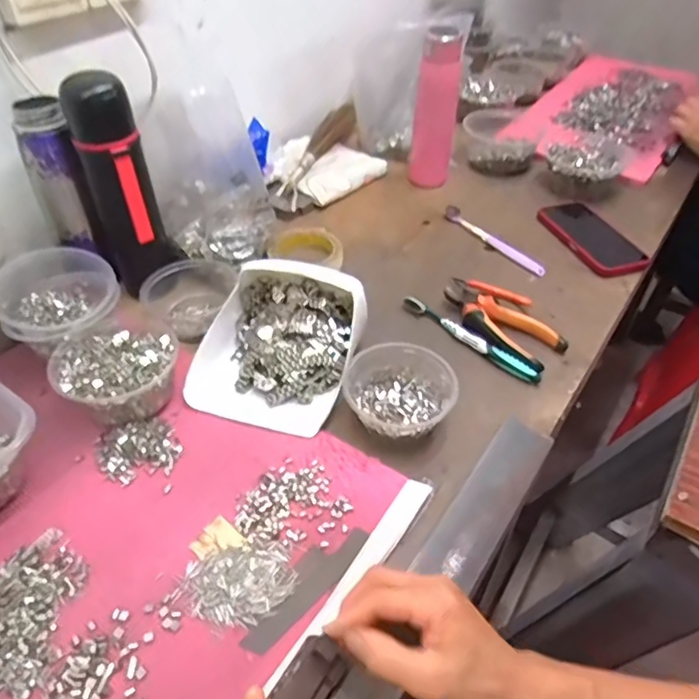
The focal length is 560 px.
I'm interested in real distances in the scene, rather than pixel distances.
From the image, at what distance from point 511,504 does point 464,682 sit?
0.19 metres

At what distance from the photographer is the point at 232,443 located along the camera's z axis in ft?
1.74

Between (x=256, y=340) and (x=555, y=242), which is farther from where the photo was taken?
(x=555, y=242)

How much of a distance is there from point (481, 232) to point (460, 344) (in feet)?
0.75

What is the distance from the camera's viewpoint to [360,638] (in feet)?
1.19

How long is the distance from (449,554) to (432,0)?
116.0 cm

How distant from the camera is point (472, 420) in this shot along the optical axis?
0.56 m

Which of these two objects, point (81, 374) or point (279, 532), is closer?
point (279, 532)

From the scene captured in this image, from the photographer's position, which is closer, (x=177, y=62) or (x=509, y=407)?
(x=509, y=407)

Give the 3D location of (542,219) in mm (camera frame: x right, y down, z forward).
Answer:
(279, -187, 813)

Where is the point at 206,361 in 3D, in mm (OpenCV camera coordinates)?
(-150, 13, 591)

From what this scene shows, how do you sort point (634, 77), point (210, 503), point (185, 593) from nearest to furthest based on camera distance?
point (185, 593) → point (210, 503) → point (634, 77)

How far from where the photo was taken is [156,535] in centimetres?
46.5

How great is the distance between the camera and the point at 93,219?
0.65 m

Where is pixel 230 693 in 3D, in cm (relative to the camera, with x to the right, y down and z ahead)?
(-8.1, 23.3, 38.3)

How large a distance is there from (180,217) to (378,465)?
1.405ft

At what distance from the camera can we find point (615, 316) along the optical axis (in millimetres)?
694

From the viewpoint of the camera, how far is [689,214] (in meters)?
1.02

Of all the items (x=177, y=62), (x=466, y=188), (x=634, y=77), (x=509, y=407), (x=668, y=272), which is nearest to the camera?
(x=509, y=407)

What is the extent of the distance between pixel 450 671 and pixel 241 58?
0.99m

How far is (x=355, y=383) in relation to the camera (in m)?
0.57

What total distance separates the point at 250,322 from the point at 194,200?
24.4 cm

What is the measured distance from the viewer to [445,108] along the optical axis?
33.11 inches
